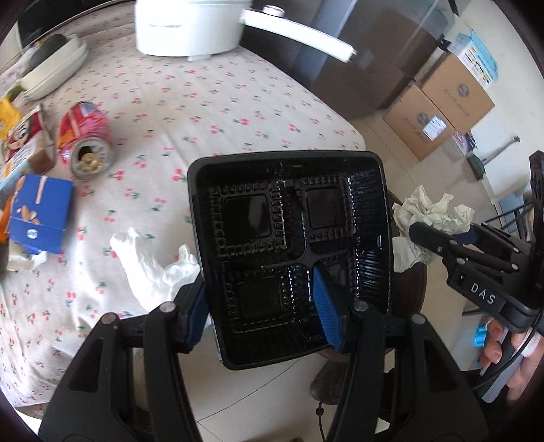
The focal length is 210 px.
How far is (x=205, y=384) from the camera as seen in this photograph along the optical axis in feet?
1.148

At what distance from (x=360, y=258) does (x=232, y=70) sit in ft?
1.095

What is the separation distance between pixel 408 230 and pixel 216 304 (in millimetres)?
161

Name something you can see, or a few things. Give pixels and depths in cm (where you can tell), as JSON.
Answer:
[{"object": "black compartment tray", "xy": [289, 238], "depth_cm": 12.1}, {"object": "blue carton", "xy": [41, 218]}, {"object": "paper", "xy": [432, 214], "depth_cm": 13.2}, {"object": "cherry-print tablecloth", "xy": [221, 102], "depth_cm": 24.0}, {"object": "white tissue", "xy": [150, 265]}, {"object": "crushed red can", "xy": [85, 139]}]

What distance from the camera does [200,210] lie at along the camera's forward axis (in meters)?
0.097

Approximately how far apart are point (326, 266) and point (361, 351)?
7.4cm

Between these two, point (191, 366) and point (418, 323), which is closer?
point (418, 323)

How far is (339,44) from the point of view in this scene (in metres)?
0.252

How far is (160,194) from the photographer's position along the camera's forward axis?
167 millimetres

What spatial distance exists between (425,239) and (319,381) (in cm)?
46.5

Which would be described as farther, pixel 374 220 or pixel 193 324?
pixel 374 220

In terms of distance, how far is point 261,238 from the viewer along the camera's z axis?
0.389 ft

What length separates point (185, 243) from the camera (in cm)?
15.5

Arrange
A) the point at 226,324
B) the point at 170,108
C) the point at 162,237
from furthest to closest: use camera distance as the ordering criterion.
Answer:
the point at 170,108 → the point at 162,237 → the point at 226,324

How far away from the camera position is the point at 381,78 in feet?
1.864

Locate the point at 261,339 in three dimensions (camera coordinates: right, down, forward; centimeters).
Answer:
(-0.1, 7.5, 10.9)

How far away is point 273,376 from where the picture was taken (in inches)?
15.47

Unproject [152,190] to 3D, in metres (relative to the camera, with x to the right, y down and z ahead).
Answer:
(-0.099, -0.021, 0.167)
